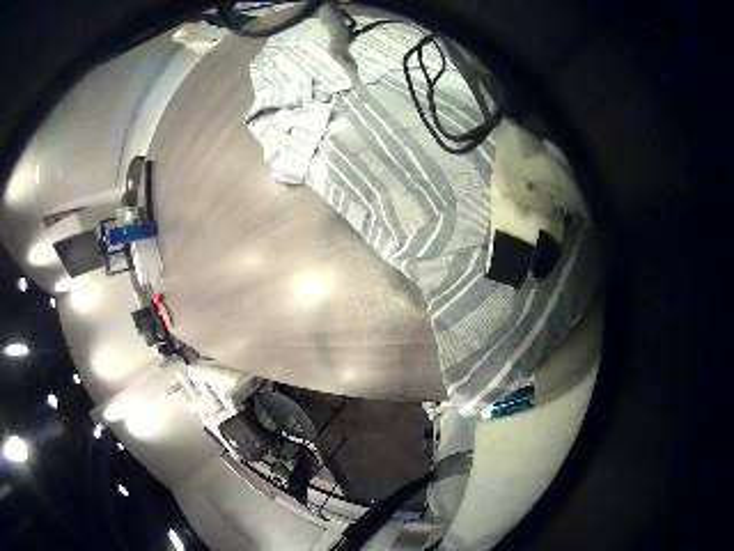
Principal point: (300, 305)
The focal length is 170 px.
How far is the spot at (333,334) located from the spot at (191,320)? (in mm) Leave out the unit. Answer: 556
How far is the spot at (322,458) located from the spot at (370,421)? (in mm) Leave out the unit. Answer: 1492
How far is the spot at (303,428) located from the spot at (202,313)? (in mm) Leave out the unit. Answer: 1112
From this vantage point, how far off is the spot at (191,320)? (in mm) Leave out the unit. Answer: 572
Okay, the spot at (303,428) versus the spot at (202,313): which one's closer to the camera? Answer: spot at (202,313)
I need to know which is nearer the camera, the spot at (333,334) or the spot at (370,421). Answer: spot at (333,334)
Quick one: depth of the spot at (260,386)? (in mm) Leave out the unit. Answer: 1381
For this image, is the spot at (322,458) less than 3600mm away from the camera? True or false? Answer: True.
